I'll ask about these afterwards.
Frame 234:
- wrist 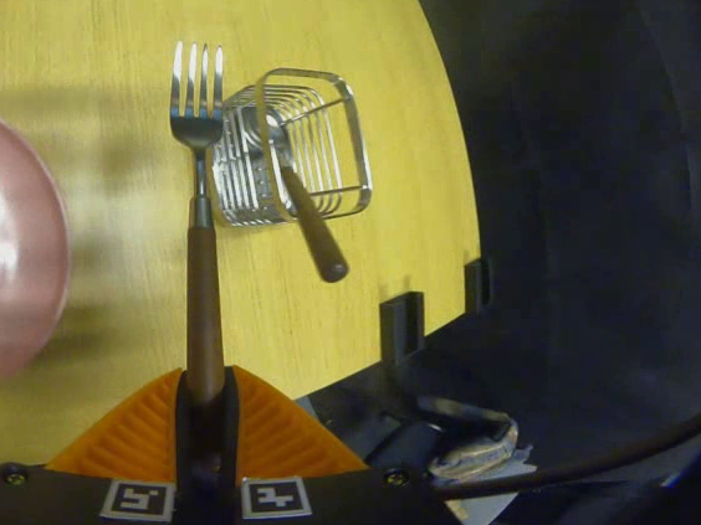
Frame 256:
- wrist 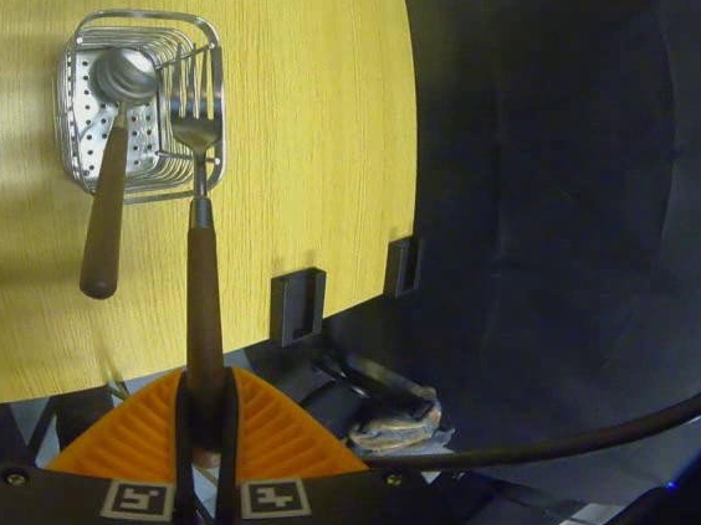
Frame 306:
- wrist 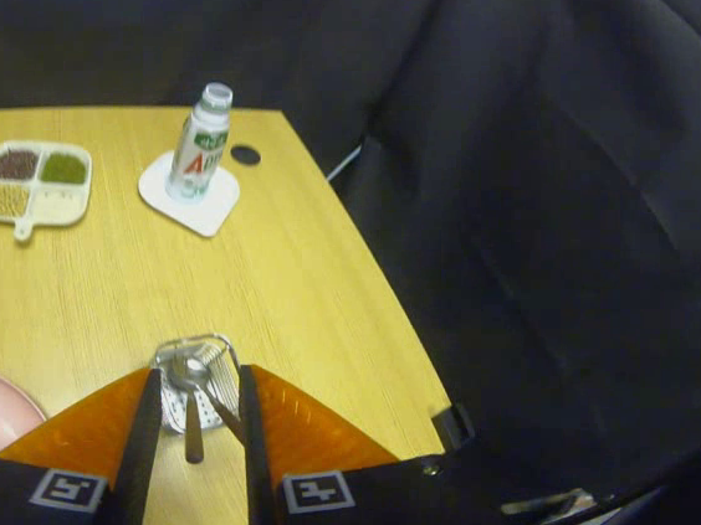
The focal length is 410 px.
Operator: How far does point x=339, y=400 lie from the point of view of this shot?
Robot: 49.9 centimeters
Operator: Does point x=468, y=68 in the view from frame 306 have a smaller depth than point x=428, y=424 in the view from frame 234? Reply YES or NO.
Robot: YES
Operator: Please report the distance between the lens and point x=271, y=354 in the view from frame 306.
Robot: 48.9 centimeters
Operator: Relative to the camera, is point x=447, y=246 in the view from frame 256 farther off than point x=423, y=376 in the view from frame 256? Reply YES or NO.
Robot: NO
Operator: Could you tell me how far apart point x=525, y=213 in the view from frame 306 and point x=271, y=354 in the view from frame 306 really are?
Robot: 54.0 centimeters
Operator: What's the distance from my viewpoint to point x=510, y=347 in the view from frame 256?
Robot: 84.4 centimeters
